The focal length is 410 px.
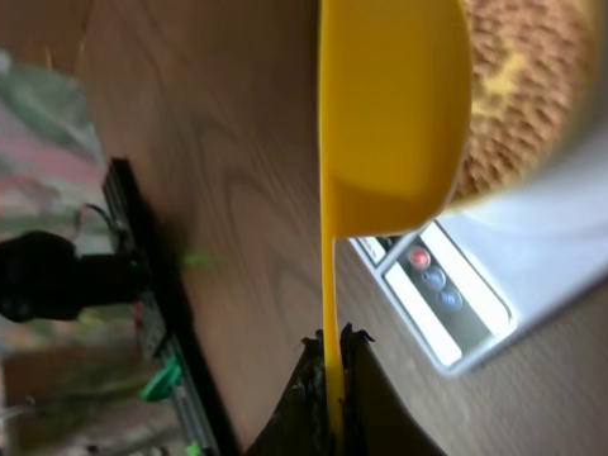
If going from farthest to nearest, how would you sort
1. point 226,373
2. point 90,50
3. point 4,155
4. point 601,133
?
point 4,155 → point 90,50 → point 226,373 → point 601,133

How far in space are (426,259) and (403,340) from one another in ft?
0.211

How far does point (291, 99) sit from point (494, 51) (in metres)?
0.202

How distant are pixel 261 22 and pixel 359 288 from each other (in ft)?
0.859

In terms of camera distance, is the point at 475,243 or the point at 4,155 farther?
the point at 4,155

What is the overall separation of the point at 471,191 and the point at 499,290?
0.055 meters

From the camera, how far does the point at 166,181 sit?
522 millimetres

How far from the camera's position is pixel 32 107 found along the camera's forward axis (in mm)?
877

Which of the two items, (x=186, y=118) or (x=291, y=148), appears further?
(x=186, y=118)

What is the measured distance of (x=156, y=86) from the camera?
21.52 inches

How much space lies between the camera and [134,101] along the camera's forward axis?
0.600 m

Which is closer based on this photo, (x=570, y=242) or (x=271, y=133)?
(x=570, y=242)

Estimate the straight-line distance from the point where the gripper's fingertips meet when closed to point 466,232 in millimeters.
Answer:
145

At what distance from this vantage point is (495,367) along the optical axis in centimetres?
22.0

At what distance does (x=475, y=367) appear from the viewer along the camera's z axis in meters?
0.229

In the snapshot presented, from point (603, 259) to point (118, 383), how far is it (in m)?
1.638

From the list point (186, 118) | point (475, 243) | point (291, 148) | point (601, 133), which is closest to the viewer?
point (601, 133)

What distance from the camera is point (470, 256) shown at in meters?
0.210

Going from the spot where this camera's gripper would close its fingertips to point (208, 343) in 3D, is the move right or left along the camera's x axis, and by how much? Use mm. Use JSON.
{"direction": "left", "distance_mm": 106}

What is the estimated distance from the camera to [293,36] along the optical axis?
34.9 centimetres

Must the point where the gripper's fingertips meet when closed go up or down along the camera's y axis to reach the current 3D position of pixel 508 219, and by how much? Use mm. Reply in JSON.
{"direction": "up", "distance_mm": 38}

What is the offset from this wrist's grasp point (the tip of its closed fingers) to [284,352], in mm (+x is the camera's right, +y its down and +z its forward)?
(-21, 72, 257)

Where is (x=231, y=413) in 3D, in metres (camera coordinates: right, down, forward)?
(-0.072, 0.184, 0.411)

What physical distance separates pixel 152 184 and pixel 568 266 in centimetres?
49.5

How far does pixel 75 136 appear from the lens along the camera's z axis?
3.177 ft

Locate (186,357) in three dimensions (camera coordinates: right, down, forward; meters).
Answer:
(-0.125, 0.139, 0.448)

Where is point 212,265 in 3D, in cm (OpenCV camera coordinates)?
(-9.6, 3.9, 44.1)
